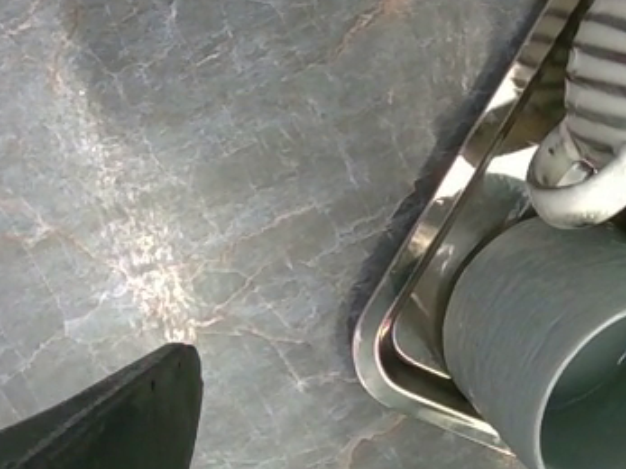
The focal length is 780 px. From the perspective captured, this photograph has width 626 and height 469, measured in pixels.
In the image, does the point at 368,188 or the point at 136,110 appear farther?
the point at 368,188

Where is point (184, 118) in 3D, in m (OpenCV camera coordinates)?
(-0.045, -0.042, 0.295)

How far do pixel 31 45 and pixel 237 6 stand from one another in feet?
0.228

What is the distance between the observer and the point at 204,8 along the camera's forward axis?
28.4 centimetres

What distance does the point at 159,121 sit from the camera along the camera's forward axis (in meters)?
0.294

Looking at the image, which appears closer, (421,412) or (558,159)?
(558,159)

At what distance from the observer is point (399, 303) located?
330 mm

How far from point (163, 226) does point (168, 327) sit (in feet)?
0.139

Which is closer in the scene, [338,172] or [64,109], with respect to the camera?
[64,109]

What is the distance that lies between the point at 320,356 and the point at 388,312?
0.035 metres

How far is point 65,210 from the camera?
0.299m

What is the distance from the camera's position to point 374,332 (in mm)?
332

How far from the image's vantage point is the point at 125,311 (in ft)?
1.036

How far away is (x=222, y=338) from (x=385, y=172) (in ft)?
0.310

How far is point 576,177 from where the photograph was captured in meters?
0.294

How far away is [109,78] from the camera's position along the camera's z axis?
286mm

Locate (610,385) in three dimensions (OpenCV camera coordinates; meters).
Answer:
(0.137, 0.070, 0.343)

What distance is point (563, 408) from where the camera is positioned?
13.56 inches

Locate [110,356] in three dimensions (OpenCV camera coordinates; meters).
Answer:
(-0.078, 0.048, 0.321)

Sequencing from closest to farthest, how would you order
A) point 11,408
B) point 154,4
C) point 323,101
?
point 154,4 → point 323,101 → point 11,408

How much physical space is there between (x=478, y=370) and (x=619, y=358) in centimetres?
8.5

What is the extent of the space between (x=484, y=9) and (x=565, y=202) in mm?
87

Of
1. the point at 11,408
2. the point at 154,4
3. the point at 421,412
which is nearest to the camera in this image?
the point at 154,4
